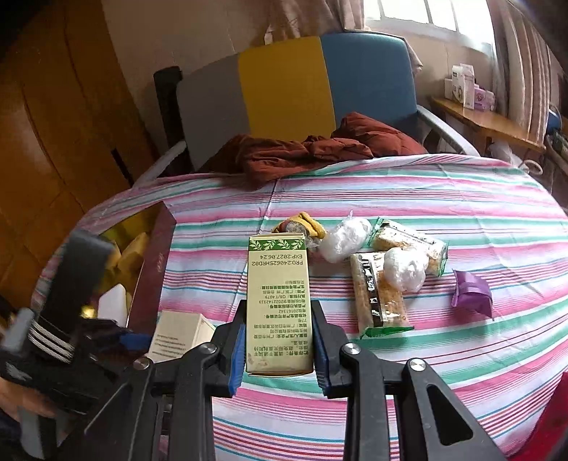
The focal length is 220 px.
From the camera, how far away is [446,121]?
801 millimetres

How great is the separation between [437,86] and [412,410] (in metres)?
1.43

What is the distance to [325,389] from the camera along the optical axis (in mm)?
61

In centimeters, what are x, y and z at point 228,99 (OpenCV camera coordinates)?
(-25.0, -61.4, 88.0)

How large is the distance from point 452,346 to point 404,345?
0.188 feet

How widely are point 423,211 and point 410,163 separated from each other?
0.14 metres

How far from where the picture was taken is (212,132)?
98.4cm

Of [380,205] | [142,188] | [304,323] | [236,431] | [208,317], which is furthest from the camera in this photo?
[142,188]

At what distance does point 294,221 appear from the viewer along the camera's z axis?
265 millimetres

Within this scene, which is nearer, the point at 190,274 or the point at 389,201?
the point at 190,274

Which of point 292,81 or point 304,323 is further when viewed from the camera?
point 292,81

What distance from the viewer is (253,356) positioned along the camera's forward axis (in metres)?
0.09

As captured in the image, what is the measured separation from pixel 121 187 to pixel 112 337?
52.80 inches

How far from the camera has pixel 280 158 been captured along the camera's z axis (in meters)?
0.43

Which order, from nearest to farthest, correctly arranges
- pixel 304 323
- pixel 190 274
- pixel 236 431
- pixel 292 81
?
pixel 304 323, pixel 236 431, pixel 190 274, pixel 292 81

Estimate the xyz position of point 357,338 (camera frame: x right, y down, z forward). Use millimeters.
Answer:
(73, 105, 192)

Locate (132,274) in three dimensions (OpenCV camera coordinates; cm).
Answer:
(-27.4, 7.5, 33.1)

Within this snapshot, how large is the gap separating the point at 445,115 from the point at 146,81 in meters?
1.75

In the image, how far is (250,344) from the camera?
88 millimetres

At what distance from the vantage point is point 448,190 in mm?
326

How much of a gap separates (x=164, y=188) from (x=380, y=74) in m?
0.92

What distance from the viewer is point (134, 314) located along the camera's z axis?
0.20 meters

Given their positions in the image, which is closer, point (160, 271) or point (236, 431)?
point (236, 431)
